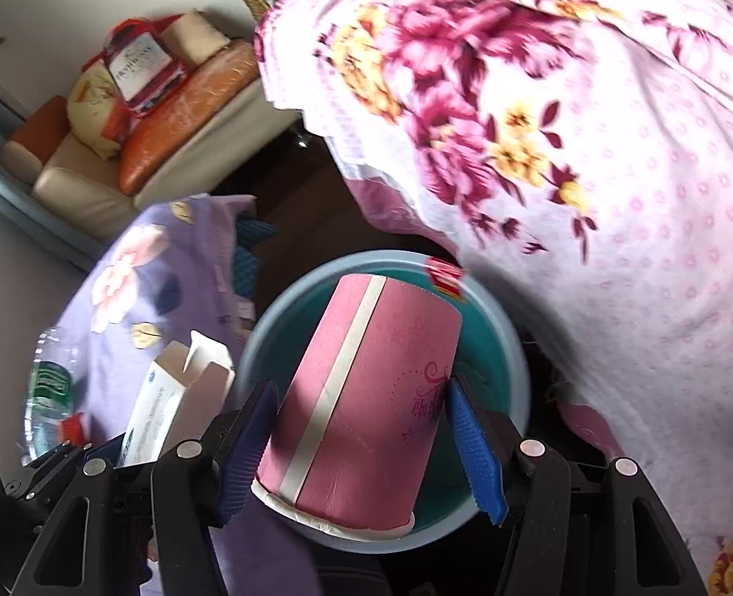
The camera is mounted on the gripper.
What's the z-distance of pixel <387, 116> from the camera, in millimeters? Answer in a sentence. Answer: Measured from the camera, pixel <387, 116> is 285 millimeters away.
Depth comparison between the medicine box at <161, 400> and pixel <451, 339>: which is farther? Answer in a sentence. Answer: Ranking the medicine box at <161, 400> and pixel <451, 339> by depth, the farther comes out as the medicine box at <161, 400>.
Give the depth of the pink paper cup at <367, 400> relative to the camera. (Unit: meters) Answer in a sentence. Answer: The distance from the camera to the pink paper cup at <367, 400> is 0.101 meters.
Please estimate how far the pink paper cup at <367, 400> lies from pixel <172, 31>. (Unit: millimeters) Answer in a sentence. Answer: In the real scene, the pink paper cup at <367, 400> and pixel <172, 31> are separated by 1580 millimeters, point to point.
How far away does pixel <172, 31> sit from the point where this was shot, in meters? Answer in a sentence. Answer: The camera is separated from pixel <172, 31> by 0.899 meters.
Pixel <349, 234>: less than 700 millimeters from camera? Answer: no
